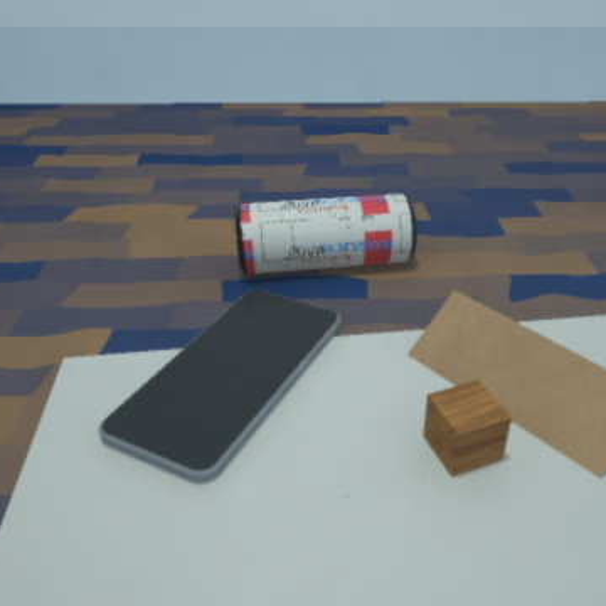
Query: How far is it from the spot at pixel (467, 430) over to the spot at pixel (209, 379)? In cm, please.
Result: 15 cm
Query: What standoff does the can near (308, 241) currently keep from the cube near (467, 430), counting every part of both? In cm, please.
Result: 16 cm
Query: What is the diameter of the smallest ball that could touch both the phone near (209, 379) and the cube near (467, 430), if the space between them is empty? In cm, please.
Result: 8 cm
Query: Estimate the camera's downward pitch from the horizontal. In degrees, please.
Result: 34°
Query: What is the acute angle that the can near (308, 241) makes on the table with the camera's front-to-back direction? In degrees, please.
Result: 86°
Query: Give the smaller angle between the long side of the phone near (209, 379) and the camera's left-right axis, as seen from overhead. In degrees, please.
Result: 61°
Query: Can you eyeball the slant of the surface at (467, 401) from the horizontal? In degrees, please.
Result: 0°
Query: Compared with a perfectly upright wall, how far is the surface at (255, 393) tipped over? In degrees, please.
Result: 90°
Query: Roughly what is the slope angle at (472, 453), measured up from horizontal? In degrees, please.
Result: 90°
